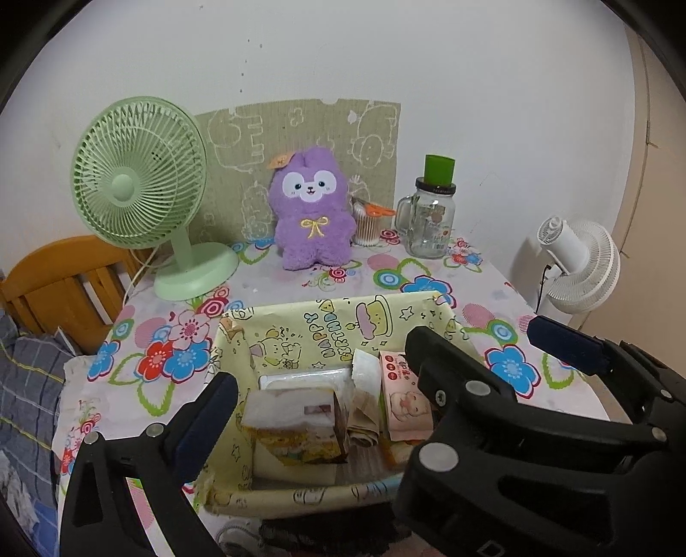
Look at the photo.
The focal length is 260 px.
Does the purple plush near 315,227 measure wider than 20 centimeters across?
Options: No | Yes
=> No
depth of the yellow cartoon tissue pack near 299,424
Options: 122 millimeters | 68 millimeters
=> 122 millimeters
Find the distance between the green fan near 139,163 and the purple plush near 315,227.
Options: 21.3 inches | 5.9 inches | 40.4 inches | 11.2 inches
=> 11.2 inches
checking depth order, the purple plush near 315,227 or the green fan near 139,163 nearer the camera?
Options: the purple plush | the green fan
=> the green fan
